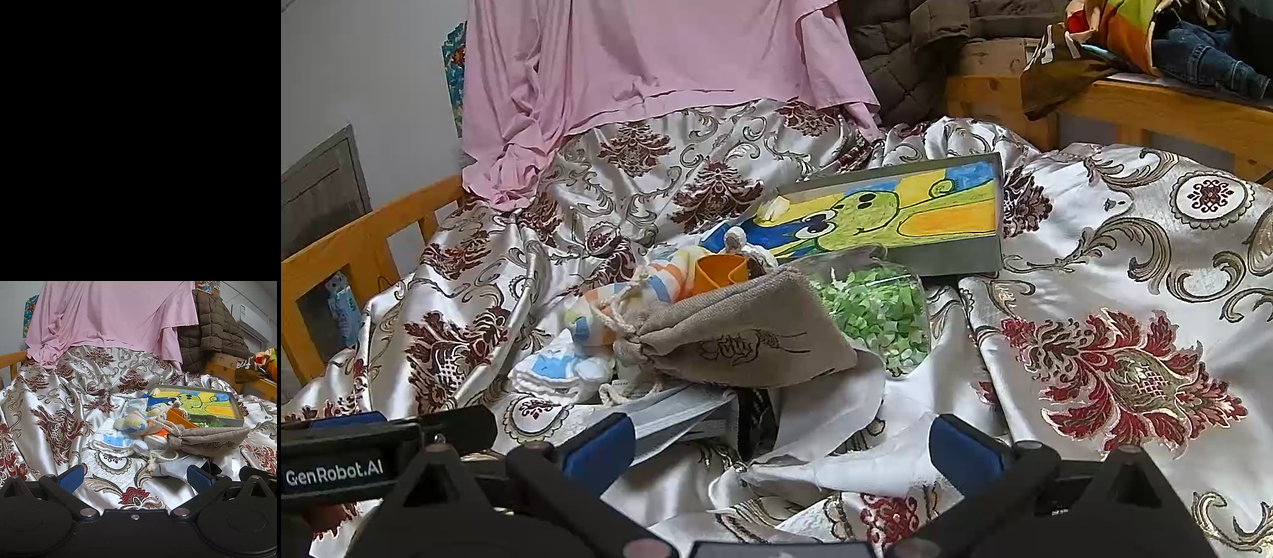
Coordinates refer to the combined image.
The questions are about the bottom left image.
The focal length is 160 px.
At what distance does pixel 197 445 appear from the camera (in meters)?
0.262

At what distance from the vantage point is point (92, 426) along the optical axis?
1.280 feet

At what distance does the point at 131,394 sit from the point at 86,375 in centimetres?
21.5

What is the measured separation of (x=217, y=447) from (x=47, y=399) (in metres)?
0.444

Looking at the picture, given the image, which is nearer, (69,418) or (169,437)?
(169,437)

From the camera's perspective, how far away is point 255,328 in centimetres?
132.3

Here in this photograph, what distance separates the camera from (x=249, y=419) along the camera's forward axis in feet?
1.619

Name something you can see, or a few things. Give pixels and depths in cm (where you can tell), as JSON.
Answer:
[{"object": "tray", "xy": [238, 411], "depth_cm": 49.1}, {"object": "bed", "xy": [48, 413]}, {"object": "drawstring bag", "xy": [208, 438], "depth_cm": 23.9}]

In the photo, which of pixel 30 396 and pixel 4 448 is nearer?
pixel 4 448

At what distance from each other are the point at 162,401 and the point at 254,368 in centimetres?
50.6

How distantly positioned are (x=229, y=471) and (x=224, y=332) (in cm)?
102.4

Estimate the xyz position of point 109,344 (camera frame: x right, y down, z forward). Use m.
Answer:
(-0.174, -0.460, 0.891)

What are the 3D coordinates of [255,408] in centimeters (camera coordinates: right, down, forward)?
(44.6, -5.0, 49.2)

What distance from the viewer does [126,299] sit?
0.997 meters

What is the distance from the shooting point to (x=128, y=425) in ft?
1.001

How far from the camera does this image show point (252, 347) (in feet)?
5.347

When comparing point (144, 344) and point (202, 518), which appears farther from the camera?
point (144, 344)

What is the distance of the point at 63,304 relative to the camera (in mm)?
884
